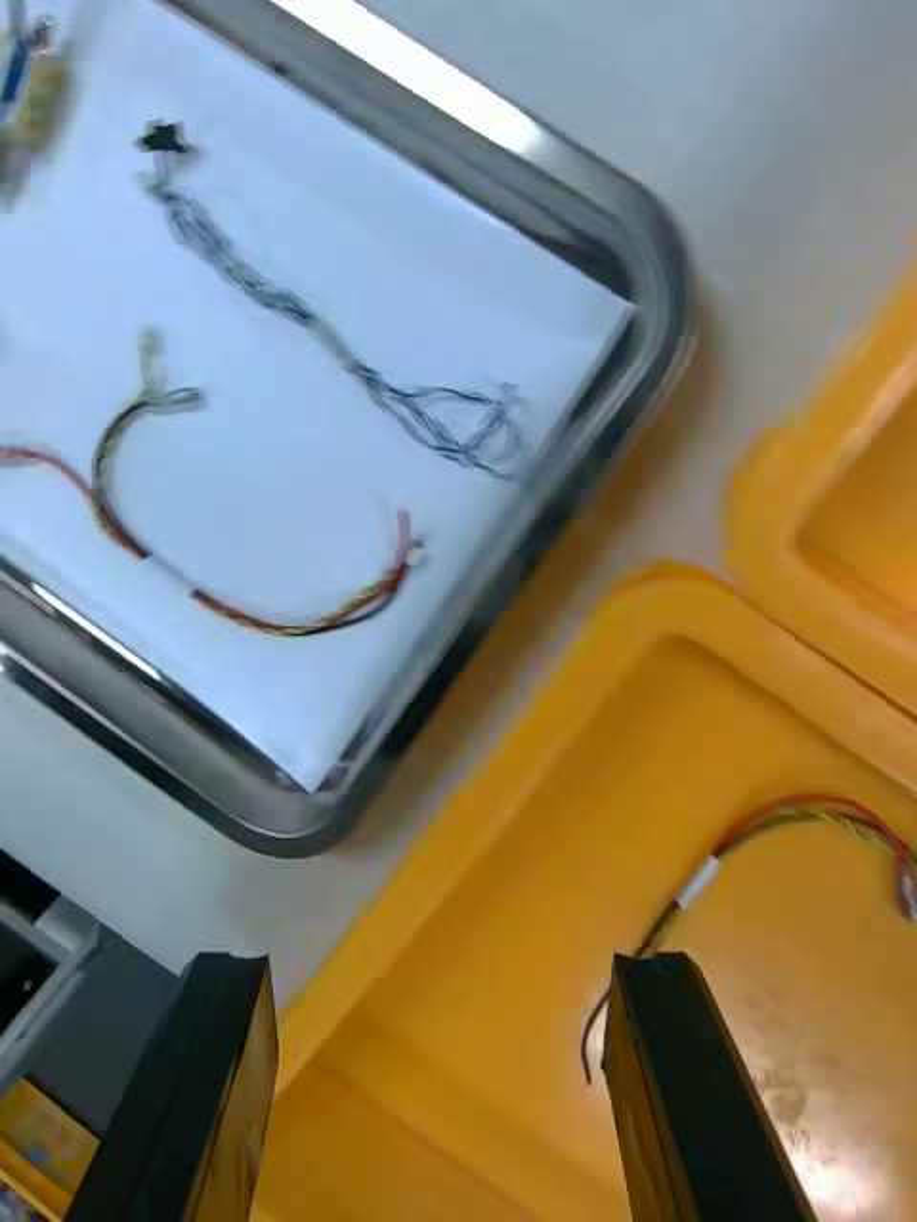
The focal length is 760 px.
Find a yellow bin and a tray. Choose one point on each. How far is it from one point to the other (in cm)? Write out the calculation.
Yellow bin: pixel (447, 1045), depth ≈ 32.6 cm
Tray: pixel (277, 749), depth ≈ 30.3 cm
Gap across the image ≈ 15.0 cm
Depth gap = 32.6 − 30.3 = 2.3 cm
Straight-line distance = √(gap across the image² + depth gap²) = √(15.0² + 2.3²) = 15.2 cm
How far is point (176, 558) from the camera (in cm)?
29.3
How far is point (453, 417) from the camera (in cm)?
25.4
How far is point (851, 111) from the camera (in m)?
0.212
